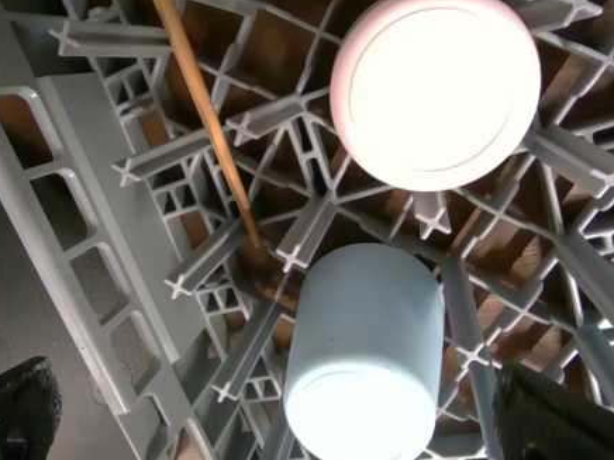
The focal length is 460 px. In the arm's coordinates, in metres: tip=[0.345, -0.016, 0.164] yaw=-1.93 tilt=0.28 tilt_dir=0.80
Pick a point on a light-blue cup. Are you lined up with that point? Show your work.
Light-blue cup: at (362, 352)
Where the gripper would land: (352, 192)
Gap right in the image ≈ 0.015 m
Gap up in the image ≈ -0.037 m
Image right, in the arm's axes = (cos(yaw), sin(yaw)) = (cos(-1.93), sin(-1.93)) = (-0.352, -0.936)
Image up, in the arm's axes = (-sin(yaw), cos(yaw)) = (0.936, -0.352)
Move = gap right × image right + gap up × image up = 0.015 × (-0.352, -0.936) + (-0.037) × (0.936, -0.352) = (-0.040, -0.001) m
Goal = tip + move = (0.345, -0.016) + (-0.040, -0.001) = (0.305, -0.017) m
Length of the move = √((-0.040)² + (-0.001)²) = 0.040 m
Lined up (within 0.02 m)? 0.040 ≥ 0.02, so no
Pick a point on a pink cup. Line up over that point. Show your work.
Pink cup: at (434, 85)
Where the gripper would land: (352, 192)
Gap right in the image ≈ 0.030 m
Gap up in the image ≈ 0.057 m
Image right, in the arm's axes = (cos(yaw), sin(yaw)) = (cos(-1.93), sin(-1.93)) = (-0.352, -0.936)
Image up, in the arm's axes = (-sin(yaw), cos(yaw)) = (0.936, -0.352)
Move = gap right × image right + gap up × image up = 0.030 × (-0.352, -0.936) + 0.057 × (0.936, -0.352) = (0.043, -0.048) m
Goal = tip + move = (0.345, -0.016) + (0.043, -0.048) = (0.388, -0.064) m
Length of the move = √(0.043² + (-0.048)²) = 0.064 m
Lined up before the move (within 0.02 m)? 0.064 ≥ 0.02, so no
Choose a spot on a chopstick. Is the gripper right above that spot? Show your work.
Chopstick: at (202, 106)
Where the gripper would land: (352, 192)
Gap right in the image ≈ -0.077 m
Gap up in the image ≈ 0.043 m
Image right, in the arm's axes = (cos(yaw), sin(yaw)) = (cos(-1.93), sin(-1.93)) = (-0.352, -0.936)
Image up, in the arm's axes = (-sin(yaw), cos(yaw)) = (0.936, -0.352)
Move = gap right × image right + gap up × image up = -0.077 × (-0.352, -0.936) + 0.043 × (0.936, -0.352) = (0.067, 0.057) m
Goal = tip + move = (0.345, -0.016) + (0.067, 0.057) = (0.412, 0.041) m
Length of the move = √(0.067² + 0.057²) = 0.088 m
Lined up (within 0.02 m)? 0.088 ≥ 0.02, so no
